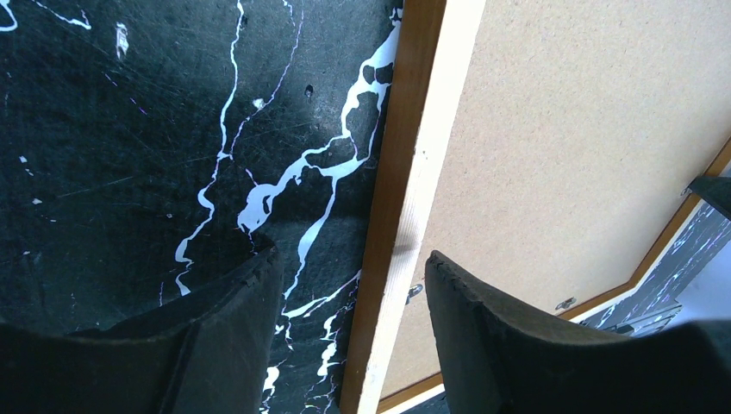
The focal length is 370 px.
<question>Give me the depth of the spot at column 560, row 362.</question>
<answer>5.0 centimeters</answer>
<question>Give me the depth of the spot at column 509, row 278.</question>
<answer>24.0 centimeters</answer>
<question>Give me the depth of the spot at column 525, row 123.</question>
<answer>16.2 centimeters</answer>
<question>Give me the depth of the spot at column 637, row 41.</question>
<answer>16.7 centimeters</answer>
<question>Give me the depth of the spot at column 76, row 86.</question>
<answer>9.0 centimeters</answer>
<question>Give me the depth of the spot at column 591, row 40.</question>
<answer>15.3 centimeters</answer>
